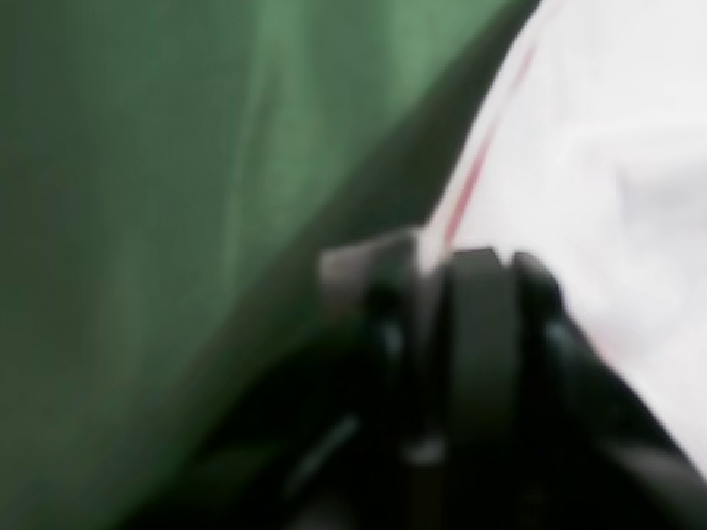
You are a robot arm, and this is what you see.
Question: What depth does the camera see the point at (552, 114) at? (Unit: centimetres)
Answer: Maybe 26.2 cm.

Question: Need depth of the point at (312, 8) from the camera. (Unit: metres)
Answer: Approximately 0.251 m.

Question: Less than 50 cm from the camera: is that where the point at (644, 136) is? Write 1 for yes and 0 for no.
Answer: 1

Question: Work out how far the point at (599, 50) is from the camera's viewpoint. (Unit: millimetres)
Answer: 273 mm.

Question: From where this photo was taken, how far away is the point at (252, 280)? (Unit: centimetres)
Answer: I'd say 22.5 cm.

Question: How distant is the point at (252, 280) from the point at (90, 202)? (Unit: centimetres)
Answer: My estimate is 4.6 cm.

